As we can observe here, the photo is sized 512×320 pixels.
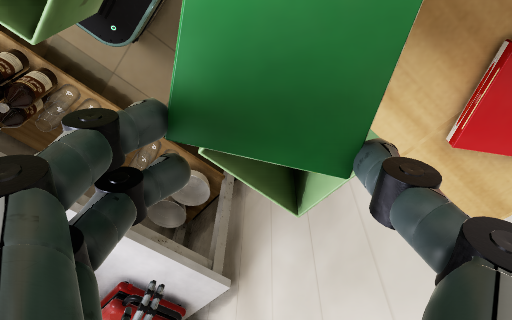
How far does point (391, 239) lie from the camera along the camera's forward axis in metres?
0.83

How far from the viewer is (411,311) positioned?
2.275 ft

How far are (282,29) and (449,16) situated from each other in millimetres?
144

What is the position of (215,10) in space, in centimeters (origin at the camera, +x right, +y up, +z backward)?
(-1.3, 4.8, -10.2)

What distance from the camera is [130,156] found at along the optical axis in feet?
5.61

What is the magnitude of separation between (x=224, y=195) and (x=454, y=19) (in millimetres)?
1500

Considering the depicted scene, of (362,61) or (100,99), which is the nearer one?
(362,61)

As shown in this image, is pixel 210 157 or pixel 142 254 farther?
pixel 142 254

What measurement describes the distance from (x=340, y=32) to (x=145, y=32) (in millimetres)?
1644

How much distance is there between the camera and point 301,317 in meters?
0.93

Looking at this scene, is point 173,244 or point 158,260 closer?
point 158,260

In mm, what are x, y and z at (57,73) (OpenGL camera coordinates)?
(-893, 389, -1446)

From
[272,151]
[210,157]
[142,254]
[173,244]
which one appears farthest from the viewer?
[173,244]

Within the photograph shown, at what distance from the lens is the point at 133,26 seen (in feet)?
4.23

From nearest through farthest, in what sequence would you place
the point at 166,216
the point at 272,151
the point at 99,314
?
the point at 99,314 < the point at 272,151 < the point at 166,216

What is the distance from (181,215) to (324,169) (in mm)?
1865

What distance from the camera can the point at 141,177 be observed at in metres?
0.11

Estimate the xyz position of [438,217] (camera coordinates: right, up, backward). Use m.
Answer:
(0.049, -0.015, -0.087)

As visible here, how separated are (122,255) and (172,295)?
286 millimetres

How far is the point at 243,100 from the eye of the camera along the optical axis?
114 millimetres

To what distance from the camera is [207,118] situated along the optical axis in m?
0.12

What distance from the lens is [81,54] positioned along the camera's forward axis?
161.5 cm

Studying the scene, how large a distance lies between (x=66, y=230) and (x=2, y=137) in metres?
2.02
